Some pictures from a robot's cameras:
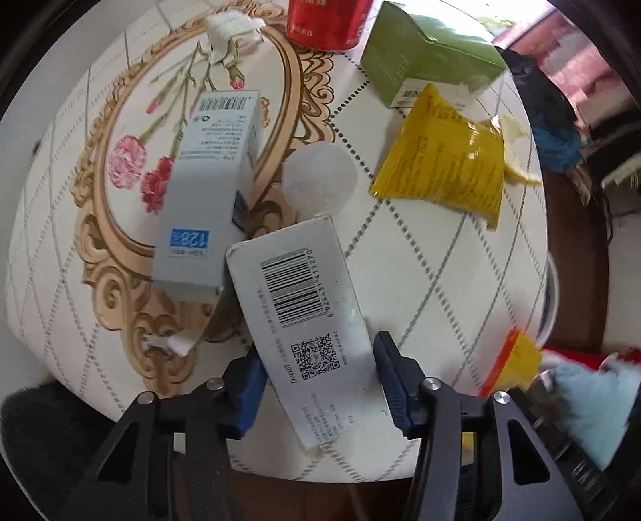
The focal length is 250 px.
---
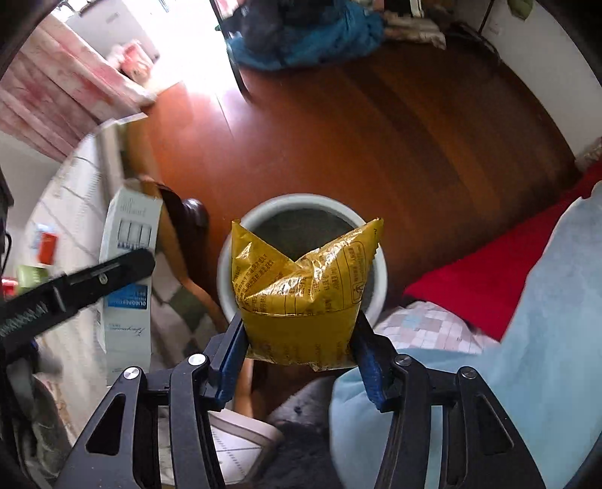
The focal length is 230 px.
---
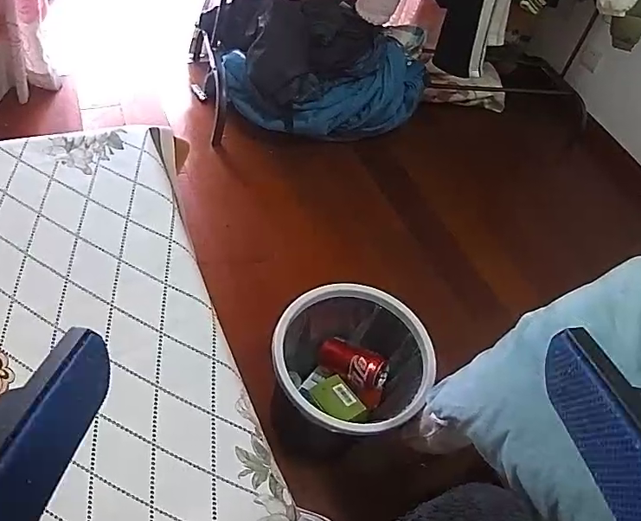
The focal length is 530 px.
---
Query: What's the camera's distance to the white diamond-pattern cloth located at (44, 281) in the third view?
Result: 0.53 m
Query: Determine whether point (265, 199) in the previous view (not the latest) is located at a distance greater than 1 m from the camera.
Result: No
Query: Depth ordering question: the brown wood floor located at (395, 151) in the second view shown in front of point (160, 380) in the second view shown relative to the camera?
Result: No
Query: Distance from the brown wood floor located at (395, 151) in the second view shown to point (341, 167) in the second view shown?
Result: 0.19 m
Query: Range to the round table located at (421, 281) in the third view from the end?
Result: 0.12 m
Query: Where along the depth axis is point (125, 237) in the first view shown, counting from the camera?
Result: 0.10 m
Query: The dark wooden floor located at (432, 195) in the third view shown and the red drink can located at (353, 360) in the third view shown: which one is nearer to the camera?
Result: The red drink can
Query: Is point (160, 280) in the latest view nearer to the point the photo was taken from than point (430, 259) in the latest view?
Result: Yes
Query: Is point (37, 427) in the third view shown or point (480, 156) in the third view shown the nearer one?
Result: Point (37, 427) in the third view shown
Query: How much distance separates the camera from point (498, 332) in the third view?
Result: 1.23 m
